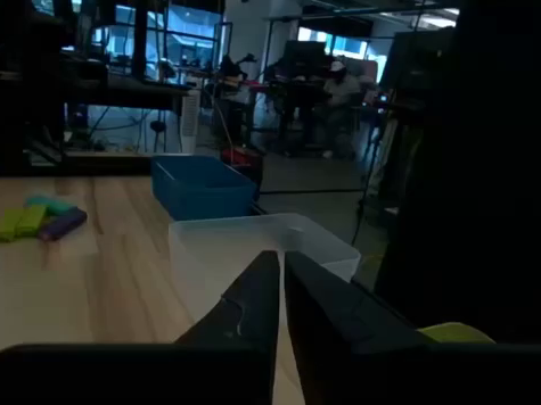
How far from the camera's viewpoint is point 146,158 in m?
0.795

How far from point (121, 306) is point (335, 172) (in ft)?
13.774

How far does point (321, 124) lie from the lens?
4610mm

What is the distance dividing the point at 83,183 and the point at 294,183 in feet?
10.320

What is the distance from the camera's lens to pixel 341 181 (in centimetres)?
410.6

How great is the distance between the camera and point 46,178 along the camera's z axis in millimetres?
639

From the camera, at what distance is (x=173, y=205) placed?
553 millimetres

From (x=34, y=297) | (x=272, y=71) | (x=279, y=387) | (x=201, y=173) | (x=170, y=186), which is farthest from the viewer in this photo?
(x=272, y=71)

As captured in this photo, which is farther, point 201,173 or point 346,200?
point 346,200

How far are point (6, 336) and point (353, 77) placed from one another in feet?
15.102

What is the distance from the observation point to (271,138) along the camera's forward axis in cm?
462.5

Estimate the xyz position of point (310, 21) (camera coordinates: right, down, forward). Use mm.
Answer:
(483, -2225, 4552)

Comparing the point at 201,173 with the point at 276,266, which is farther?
the point at 201,173

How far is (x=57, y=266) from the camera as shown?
395 mm

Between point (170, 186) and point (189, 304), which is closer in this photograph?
point (189, 304)

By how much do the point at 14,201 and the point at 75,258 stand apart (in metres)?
0.201

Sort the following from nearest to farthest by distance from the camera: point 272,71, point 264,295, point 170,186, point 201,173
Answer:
point 264,295, point 170,186, point 201,173, point 272,71

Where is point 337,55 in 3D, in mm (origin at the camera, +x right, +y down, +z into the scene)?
(812, -1796, 4551)

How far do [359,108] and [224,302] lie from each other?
4759 mm

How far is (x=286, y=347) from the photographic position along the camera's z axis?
0.341m

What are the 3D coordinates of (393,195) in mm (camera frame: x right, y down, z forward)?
(1116, -67, 3443)

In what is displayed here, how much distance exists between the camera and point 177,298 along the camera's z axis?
382 mm

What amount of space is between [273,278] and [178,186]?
1.517 feet
